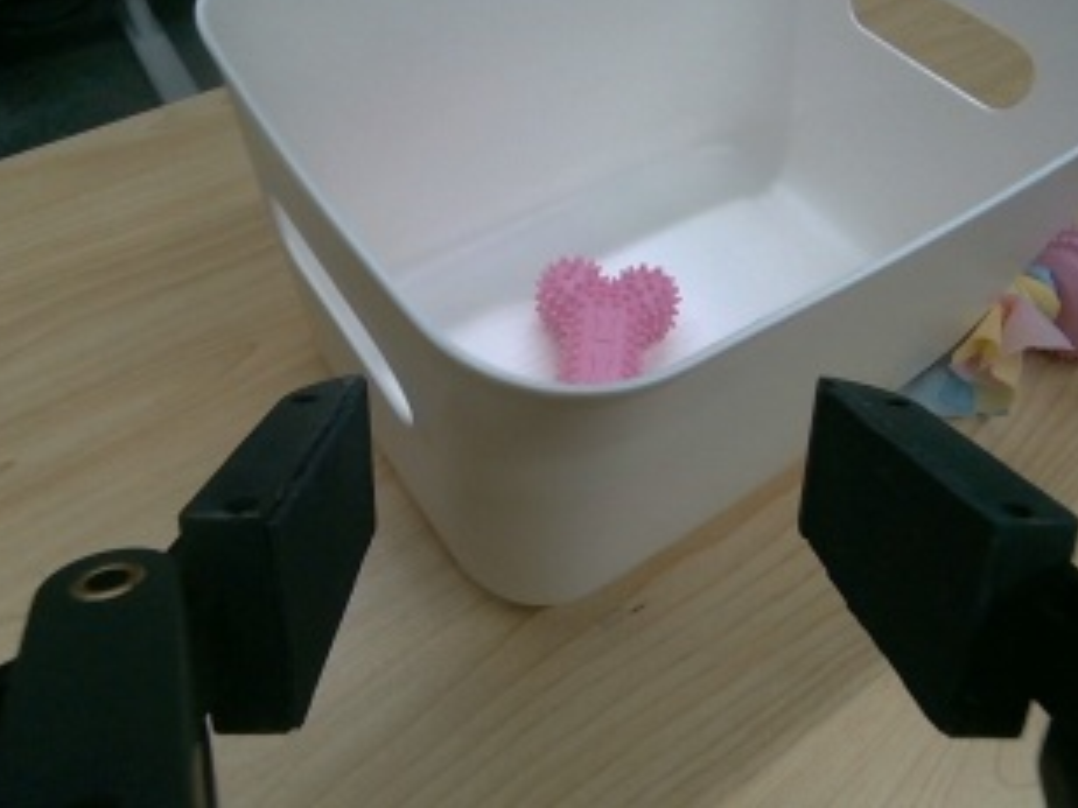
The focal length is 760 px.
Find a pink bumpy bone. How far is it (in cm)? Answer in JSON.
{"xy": [607, 316], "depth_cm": 29.3}
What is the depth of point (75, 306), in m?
0.326
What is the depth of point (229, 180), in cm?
37.2
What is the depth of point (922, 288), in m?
0.190
